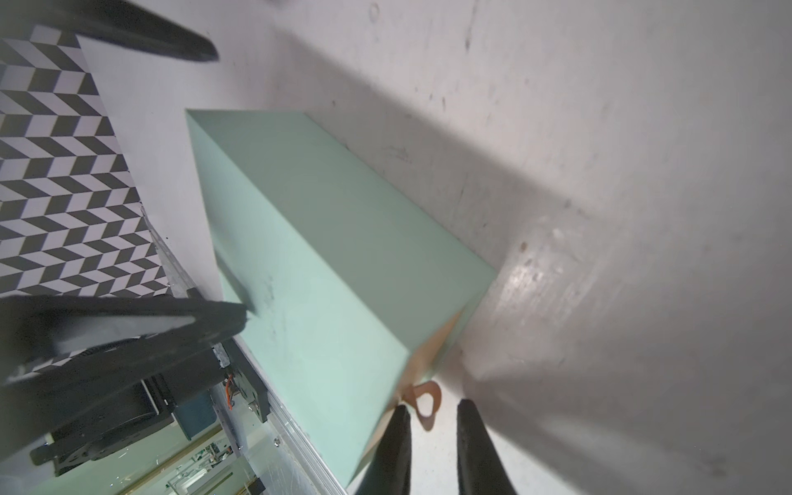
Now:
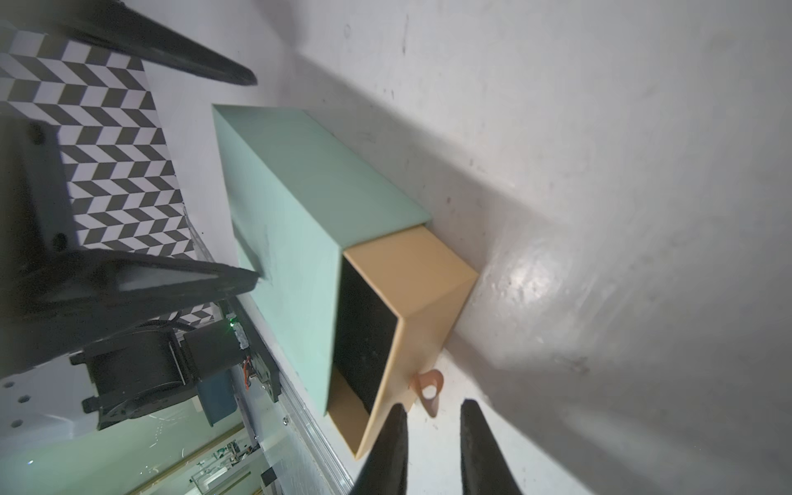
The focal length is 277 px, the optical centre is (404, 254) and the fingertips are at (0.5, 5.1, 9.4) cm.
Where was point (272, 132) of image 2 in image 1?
[268, 148]
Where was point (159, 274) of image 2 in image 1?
[115, 325]
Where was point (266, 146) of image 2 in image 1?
[263, 169]
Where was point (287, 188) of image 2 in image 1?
[296, 230]
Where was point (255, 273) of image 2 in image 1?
[243, 306]
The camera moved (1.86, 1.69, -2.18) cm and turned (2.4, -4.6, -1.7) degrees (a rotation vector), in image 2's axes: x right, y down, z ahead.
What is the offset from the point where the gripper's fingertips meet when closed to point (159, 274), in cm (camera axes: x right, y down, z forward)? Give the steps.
Same point in image 1: (115, 325)
Lens distortion: small
With the camera's turn undone = (115, 325) rotated by (-2.4, 4.6, 1.7) degrees = (153, 324)
Disparity in y = 324 − 274 = 50 px
Pixels from centre = 324 − 254 = 70 px
Depth = (focal length × move down − pixels from centre × move ahead) ÷ disparity = (277 × 1.69 − 70 × (-2.18)) ÷ 50 = (468.13 − (-152.6)) ÷ 50 = 620.73 ÷ 50 = 12.4 cm
Right of the camera = (x − centre x) × depth ÷ focal length = (159 − 404) × 12.4 ÷ 277 = -11.0 cm
Down from the camera = (y − centre y) × depth ÷ focal length = (274 − 254) × 12.4 ÷ 277 = 0.9 cm
From the fingertips = (right, down, depth) − fingertips = (-11.0, 0.9, 12.4) − (0.5, 5.1, 9.4) = (-11.5, -4.2, 3.0) cm
Between the fingers? no
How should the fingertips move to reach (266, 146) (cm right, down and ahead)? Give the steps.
Same point in image 1: (263, 169)
Lens distortion: small, but non-square pixels can throw off triangulation
Estimated depth ≈ 10.6 cm
Right of the camera ≈ -5.3 cm
Down from the camera ≈ -3.9 cm
From the fingertips = (right, down, depth) − fingertips = (-5.3, -3.9, 10.6) − (0.5, 5.1, 9.4) = (-5.8, -9.0, 1.2) cm
Between the fingers? no
